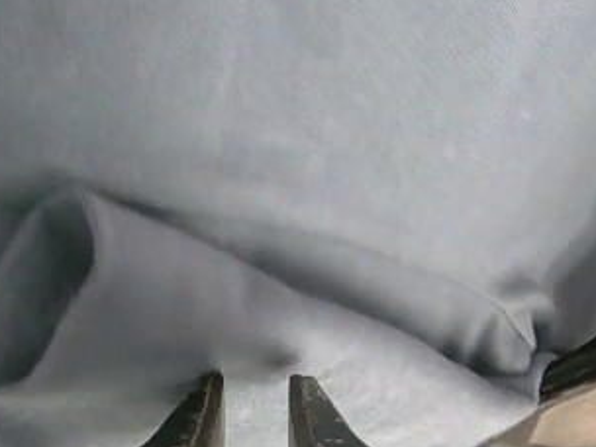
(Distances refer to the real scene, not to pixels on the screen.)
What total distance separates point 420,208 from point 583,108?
0.192 ft

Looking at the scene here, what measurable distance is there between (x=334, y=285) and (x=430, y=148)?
3.6 cm

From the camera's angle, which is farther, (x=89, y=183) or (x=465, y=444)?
(x=465, y=444)

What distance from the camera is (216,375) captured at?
0.149 meters

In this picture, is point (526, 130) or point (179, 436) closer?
point (179, 436)

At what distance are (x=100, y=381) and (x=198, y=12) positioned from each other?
6.6 centimetres

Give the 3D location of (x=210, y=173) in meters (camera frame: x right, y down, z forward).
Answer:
(-0.016, -0.009, 0.138)

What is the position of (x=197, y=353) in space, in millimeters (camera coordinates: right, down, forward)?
(-20, 25, 147)

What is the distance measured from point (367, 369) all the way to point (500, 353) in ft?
0.203

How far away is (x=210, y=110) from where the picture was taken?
13.1 centimetres

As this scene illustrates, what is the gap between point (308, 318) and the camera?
0.164m

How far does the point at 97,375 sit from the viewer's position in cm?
13.5

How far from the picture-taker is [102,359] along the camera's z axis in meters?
0.134

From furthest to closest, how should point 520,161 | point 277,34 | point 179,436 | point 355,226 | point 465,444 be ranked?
point 465,444
point 520,161
point 355,226
point 277,34
point 179,436

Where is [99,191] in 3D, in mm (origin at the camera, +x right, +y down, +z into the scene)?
(-33, -5, 125)

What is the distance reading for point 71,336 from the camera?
0.417ft

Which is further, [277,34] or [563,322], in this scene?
[563,322]

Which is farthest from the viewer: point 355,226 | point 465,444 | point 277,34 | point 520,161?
point 465,444

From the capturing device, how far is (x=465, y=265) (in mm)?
200

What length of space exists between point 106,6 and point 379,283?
0.305ft

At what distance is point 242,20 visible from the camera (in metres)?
0.129

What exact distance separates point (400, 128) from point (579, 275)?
0.117m

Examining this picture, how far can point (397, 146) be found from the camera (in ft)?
0.536
